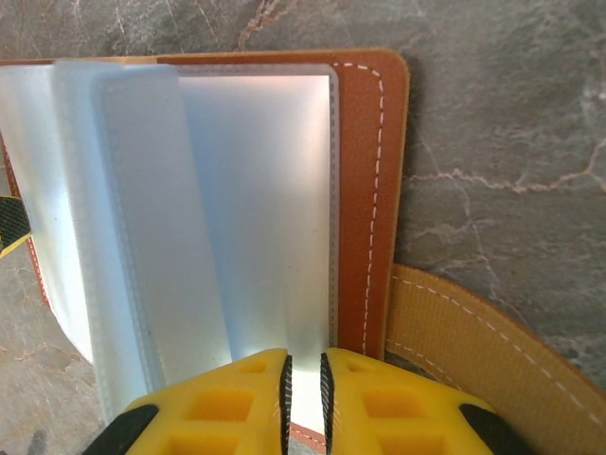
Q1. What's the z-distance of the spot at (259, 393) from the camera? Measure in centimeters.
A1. 6.8 centimetres

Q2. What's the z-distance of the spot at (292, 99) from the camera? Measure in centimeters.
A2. 7.6 centimetres

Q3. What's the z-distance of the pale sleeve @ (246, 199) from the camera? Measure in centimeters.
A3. 8.9 centimetres

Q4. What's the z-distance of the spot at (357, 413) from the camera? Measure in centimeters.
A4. 6.2 centimetres

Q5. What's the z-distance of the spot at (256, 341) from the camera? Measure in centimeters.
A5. 10.3 centimetres

